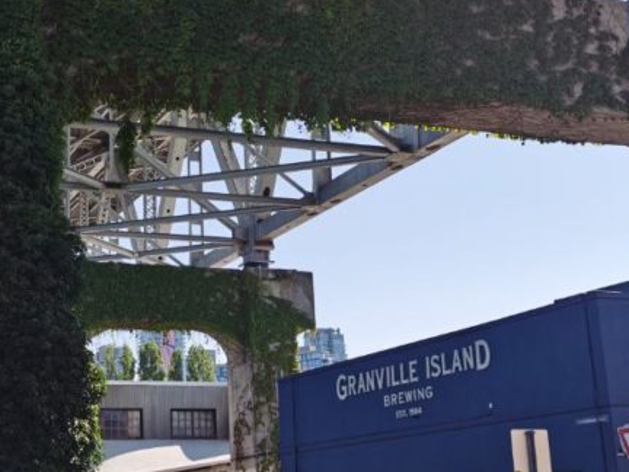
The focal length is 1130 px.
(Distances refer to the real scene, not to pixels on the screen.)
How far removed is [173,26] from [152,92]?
1081 mm

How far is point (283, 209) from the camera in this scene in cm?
3499

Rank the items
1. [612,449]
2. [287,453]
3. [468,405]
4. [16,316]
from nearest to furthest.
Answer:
[16,316] < [612,449] < [468,405] < [287,453]

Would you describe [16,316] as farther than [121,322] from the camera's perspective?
No

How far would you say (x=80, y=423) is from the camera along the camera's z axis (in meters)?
14.1

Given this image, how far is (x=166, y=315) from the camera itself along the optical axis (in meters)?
35.7

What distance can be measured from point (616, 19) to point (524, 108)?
2857mm

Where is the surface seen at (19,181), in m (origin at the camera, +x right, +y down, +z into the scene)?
(-3.87, -0.72, 14.64)

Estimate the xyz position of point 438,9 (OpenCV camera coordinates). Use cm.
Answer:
(215, -392, 1985)

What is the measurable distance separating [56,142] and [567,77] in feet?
32.6

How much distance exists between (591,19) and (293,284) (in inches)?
739

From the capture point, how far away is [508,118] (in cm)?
2088

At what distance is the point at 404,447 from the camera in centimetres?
2630

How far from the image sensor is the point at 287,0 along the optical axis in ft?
60.5

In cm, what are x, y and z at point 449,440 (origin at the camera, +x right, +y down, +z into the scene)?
(291, 445, 2477)

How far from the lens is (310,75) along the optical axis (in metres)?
18.4

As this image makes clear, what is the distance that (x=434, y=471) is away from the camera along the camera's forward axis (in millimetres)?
25084

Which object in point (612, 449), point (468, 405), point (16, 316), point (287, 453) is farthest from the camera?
point (287, 453)

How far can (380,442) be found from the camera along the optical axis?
27.2 meters

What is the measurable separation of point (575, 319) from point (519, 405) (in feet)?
7.84

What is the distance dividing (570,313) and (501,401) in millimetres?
2743

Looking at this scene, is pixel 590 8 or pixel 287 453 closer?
pixel 590 8
